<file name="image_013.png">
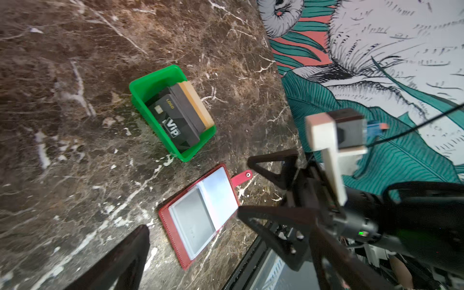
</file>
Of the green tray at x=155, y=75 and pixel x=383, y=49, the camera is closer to the green tray at x=155, y=75.
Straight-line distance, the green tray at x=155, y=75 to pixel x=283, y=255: 27.6 cm.
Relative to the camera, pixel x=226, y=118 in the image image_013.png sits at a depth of 39.6 cm.
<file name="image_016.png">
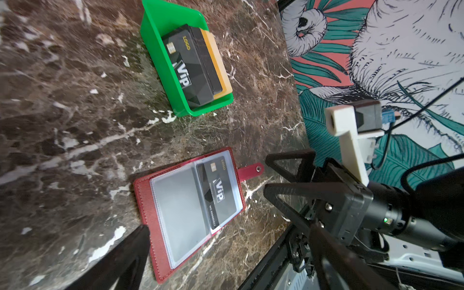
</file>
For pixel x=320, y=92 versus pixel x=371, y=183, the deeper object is pixel x=320, y=92.
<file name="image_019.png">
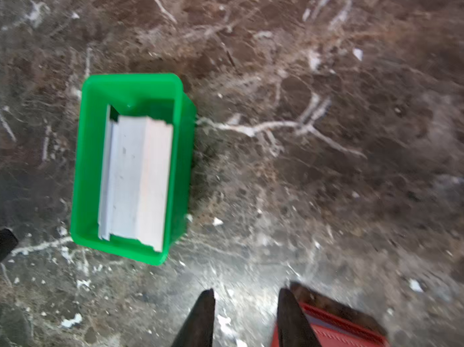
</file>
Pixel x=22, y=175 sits 28.2 cm from the camera.
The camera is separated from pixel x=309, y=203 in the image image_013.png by 17.6 cm.
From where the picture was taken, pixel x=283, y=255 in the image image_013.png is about 16.8 cm away.
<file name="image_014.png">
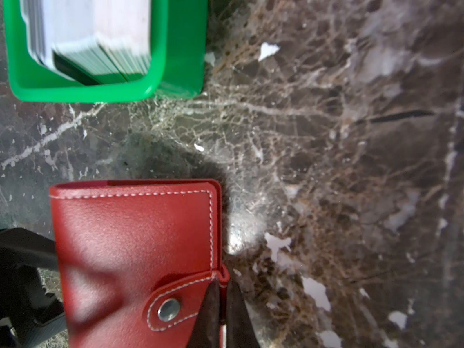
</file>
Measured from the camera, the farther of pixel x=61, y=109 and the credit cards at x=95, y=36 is pixel x=61, y=109.
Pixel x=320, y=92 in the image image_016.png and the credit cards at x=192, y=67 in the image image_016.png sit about 61.2 cm from each other.
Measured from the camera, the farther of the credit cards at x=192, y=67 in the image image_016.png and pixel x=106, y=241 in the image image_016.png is the credit cards at x=192, y=67 in the image image_016.png.
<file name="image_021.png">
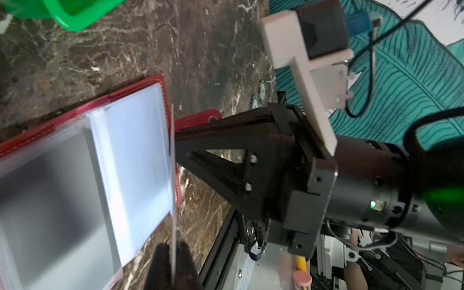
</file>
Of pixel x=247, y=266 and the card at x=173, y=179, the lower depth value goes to the card at x=173, y=179.
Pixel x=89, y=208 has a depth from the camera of 14.5 cm.
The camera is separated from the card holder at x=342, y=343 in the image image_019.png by 14.5 cm.
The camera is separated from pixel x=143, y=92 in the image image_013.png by 25.3 cm.
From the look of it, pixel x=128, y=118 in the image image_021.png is 16.9 cm from the camera.
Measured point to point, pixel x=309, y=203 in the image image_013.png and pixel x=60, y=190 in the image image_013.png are 28.1 cm apart.
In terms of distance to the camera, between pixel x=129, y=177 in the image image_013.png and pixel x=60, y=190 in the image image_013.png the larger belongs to pixel x=129, y=177 in the image image_013.png.
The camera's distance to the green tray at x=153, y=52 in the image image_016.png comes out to 19.9 cm.
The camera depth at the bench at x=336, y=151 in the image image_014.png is 7.9 cm.
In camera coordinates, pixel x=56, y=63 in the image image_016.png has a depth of 14.4 cm.
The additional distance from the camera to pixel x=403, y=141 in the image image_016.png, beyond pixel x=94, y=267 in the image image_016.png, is 44.2 cm.
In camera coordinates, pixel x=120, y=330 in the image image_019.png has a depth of 22.7 cm.
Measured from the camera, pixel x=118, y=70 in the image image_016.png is 18.0 cm away.
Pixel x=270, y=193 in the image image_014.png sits 9.0 cm from the camera.
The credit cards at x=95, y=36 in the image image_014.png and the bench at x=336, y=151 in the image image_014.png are 9.2 cm apart.
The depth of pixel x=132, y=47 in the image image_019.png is 22.8 cm.
